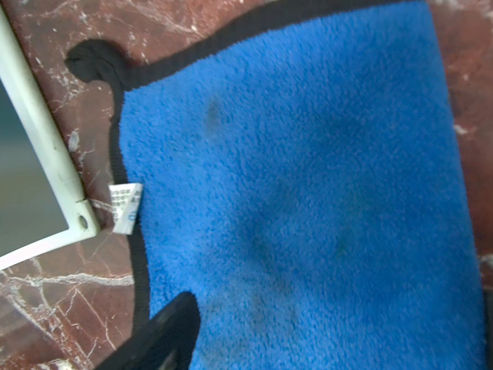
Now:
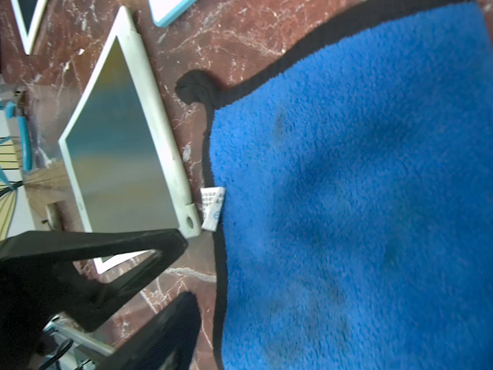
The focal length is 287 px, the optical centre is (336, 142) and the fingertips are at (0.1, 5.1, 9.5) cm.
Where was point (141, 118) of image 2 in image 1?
[3, 97]
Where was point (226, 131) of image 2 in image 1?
[141, 118]
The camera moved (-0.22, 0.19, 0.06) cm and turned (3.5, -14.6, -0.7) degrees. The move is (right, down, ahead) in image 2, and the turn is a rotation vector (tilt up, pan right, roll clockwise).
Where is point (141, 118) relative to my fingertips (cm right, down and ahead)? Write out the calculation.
Match in image 1: (3, 97)
Lens distortion: small
Without the rotation = (3, 97) rotated by (-3.5, 14.6, 0.7) degrees = (139, 119)
Parallax in x = 139 - 141 = -2 px, too small to triangulate
Depth ≈ 20.9 cm
Right of the camera = (x - centre x) · depth / focal length = (141 - 336) · 20.9 / 287 = -14.2 cm
Down from the camera = (y - centre y) · depth / focal length = (118 - 142) · 20.9 / 287 = -1.7 cm
Offset = (right, down, depth) - fingertips = (-14.2, -1.7, 20.9) - (0.1, 5.1, 9.5) = (-14.3, -6.8, 11.4) cm
Would the fingertips close on that exact spot? no
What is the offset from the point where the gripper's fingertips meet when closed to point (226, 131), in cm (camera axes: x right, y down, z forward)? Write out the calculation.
Match in image 1: (141, 118)
Lens distortion: small
Without the rotation = (141, 118) rotated by (-3.5, 14.6, 0.7) degrees = (234, 136)
Parallax in x = 234 - 226 = 8 px, too small to triangulate
Depth ≈ 14.6 cm
Right of the camera = (x - centre x) · depth / focal length = (226 - 336) · 14.6 / 287 = -5.6 cm
Down from the camera = (y - centre y) · depth / focal length = (131 - 142) · 14.6 / 287 = -0.6 cm
Offset = (right, down, depth) - fingertips = (-5.6, -0.6, 14.6) - (0.1, 5.1, 9.5) = (-5.7, -5.7, 5.1) cm
Would the fingertips close on that exact spot? no
